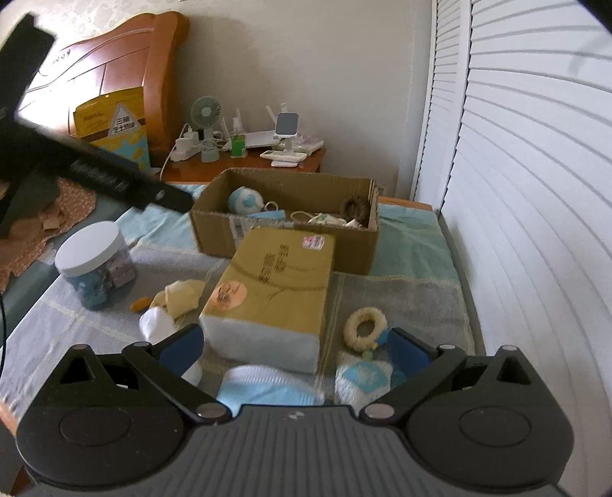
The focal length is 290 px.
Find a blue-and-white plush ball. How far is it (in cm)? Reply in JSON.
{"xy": [246, 201], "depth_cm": 38.2}
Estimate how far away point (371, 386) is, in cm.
19.6
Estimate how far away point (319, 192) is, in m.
0.41
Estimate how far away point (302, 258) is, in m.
0.26
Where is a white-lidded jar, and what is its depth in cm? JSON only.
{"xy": [96, 264], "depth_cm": 25.9}
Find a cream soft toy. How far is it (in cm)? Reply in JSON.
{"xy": [180, 294], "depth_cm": 27.2}
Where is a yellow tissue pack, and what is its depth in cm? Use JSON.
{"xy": [275, 291], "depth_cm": 22.9}
